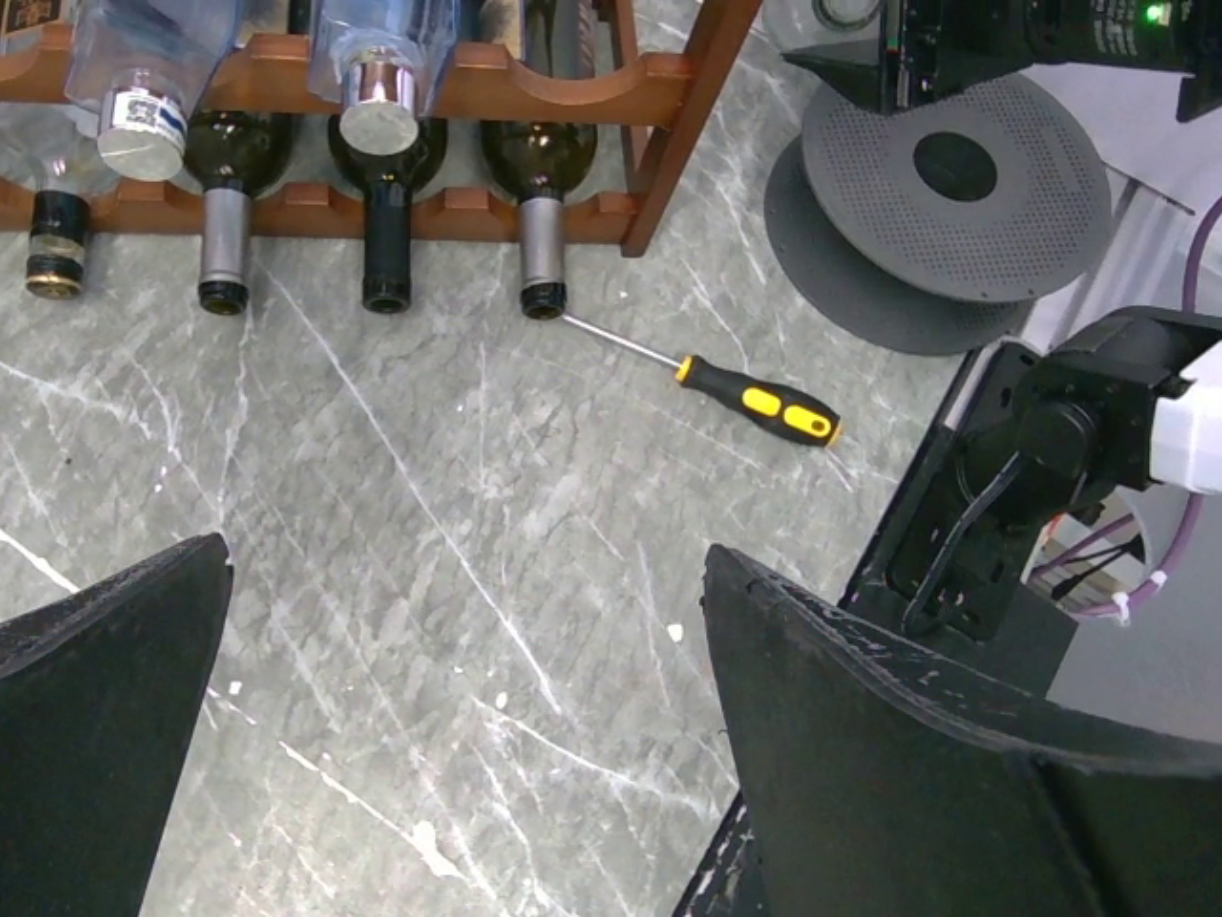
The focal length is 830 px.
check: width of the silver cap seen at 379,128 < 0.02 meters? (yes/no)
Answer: no
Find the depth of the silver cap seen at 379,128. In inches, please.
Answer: 14.2 inches
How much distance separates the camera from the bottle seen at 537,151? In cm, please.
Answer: 49.5 centimeters
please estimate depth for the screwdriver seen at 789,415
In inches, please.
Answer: 19.4 inches
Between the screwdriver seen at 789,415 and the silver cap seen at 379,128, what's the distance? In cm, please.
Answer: 28.7 centimeters
